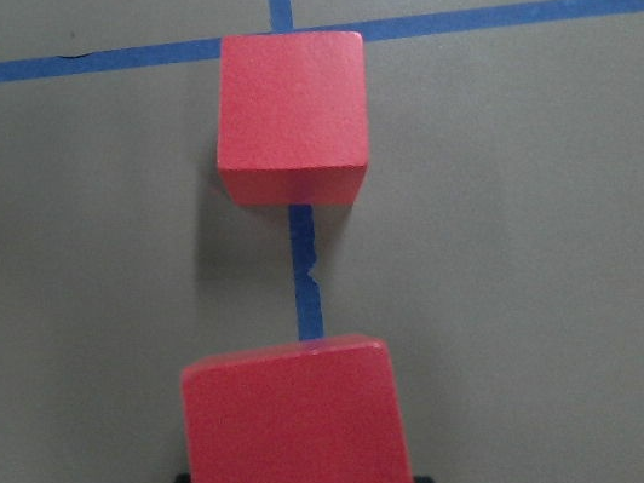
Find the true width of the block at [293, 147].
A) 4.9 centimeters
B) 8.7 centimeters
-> A)
